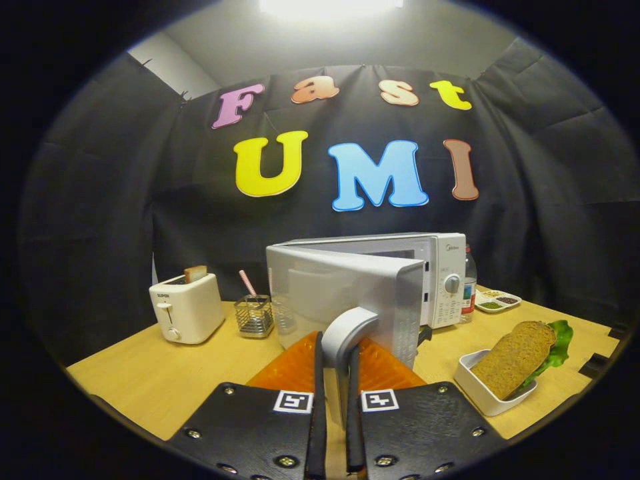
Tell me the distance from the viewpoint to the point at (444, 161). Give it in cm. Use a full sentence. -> Measured from the camera, the point at (444, 161) is 70.3 centimetres away.
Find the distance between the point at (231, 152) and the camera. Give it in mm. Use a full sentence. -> In camera coordinates, the point at (231, 152) has a depth of 803 millimetres.
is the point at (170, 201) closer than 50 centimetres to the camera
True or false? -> False.
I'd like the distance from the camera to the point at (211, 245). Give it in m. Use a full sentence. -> The camera is separated from the point at (211, 245) by 0.808 metres.
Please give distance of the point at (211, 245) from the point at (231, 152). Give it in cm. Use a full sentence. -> The direct distance between the point at (211, 245) and the point at (231, 152) works out to 44.8 centimetres.
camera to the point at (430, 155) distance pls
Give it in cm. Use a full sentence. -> The point at (430, 155) appears at a camera distance of 70.9 centimetres.
